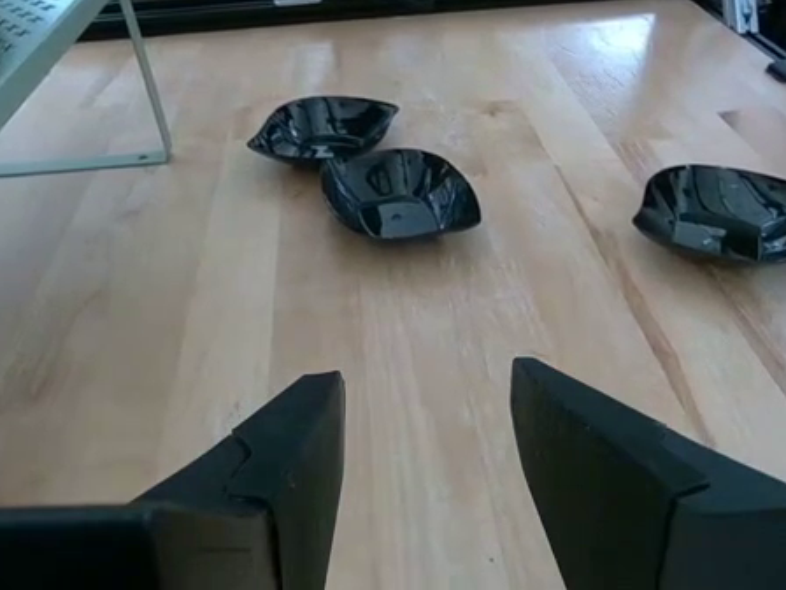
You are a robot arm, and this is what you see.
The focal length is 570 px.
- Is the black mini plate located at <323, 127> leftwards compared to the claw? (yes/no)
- Yes
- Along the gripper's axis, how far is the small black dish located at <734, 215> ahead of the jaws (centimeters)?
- That'd be 20.0 cm.
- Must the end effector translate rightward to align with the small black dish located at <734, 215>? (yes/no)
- Yes
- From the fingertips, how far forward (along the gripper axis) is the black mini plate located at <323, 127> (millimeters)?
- 314 mm more.
